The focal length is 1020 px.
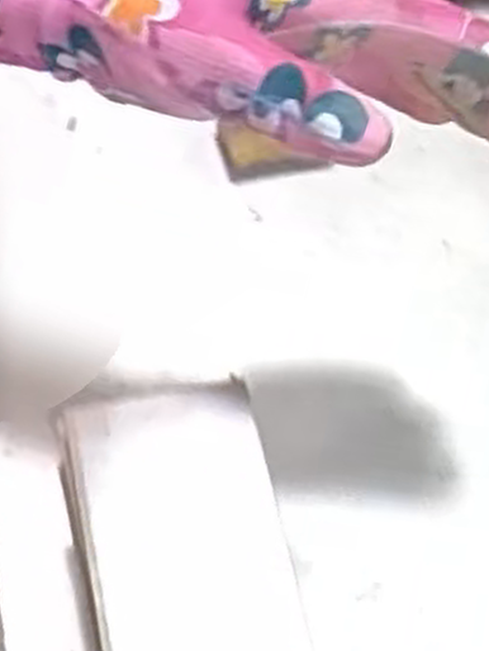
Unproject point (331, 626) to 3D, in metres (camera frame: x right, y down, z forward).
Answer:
(0.040, 0.137, 0.451)

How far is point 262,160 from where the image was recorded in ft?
1.878

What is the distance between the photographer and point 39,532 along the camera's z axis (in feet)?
1.542

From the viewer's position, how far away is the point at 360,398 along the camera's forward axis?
50.9cm

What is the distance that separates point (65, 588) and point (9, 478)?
0.214ft

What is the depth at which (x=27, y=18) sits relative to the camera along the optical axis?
336 mm

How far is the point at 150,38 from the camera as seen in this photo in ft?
1.018

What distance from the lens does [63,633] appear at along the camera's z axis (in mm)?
442

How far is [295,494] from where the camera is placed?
484 millimetres

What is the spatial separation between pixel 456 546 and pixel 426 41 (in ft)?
0.808

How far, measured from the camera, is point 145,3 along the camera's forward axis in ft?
1.032

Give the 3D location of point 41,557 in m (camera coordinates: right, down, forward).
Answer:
(-0.094, 0.107, 0.462)

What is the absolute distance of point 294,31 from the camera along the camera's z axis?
0.325 metres

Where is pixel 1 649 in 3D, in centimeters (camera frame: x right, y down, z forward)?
(-10.9, 14.6, 44.9)

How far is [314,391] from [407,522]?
80mm
